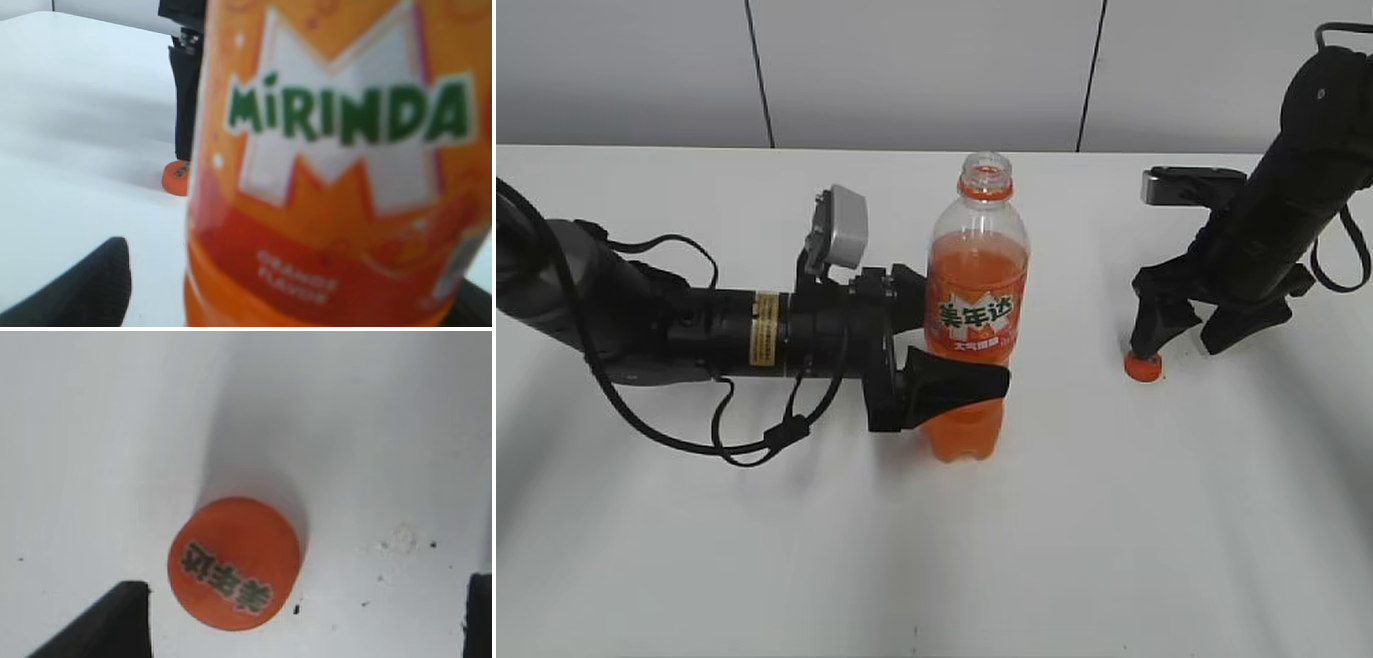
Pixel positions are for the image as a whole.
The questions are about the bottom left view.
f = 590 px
whats the distance to the cap at (234,561) from the gripper fingers
Answer in centimeters.
Answer: 2.0 centimeters
